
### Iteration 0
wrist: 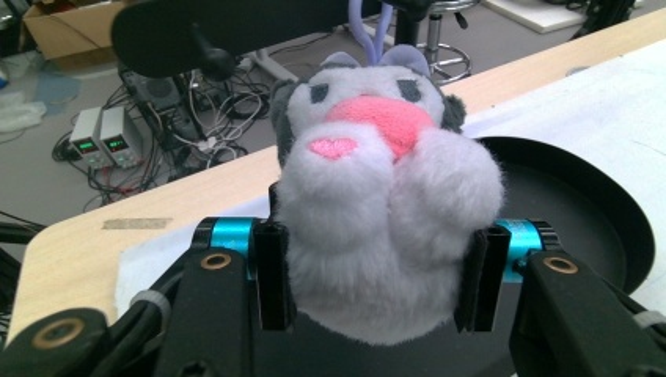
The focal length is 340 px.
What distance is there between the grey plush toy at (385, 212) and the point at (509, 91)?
41.4 centimetres

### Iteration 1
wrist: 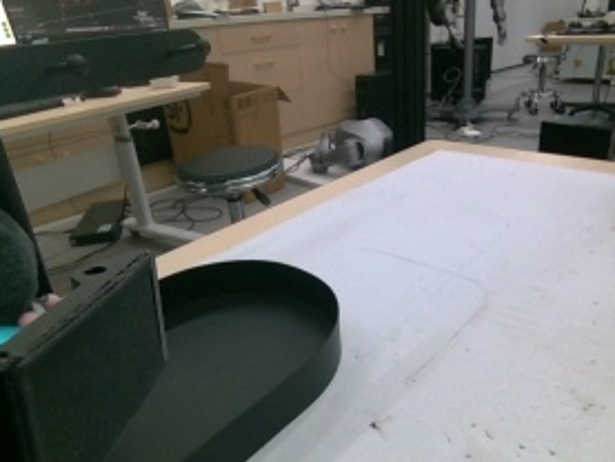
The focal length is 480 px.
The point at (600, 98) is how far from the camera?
365.8 centimetres
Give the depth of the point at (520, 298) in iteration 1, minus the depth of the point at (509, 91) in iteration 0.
-6.9 centimetres
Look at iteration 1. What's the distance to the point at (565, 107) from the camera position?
345.3 centimetres
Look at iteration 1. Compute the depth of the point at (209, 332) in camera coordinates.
34.6 centimetres
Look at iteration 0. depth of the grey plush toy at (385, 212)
7.5 centimetres
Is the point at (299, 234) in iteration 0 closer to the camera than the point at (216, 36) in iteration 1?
yes
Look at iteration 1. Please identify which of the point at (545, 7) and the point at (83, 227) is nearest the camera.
the point at (83, 227)
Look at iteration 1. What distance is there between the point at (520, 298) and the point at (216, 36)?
277.3 centimetres
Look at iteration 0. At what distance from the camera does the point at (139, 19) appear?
10.9 centimetres
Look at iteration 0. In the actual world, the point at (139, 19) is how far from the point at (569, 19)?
233.4 centimetres
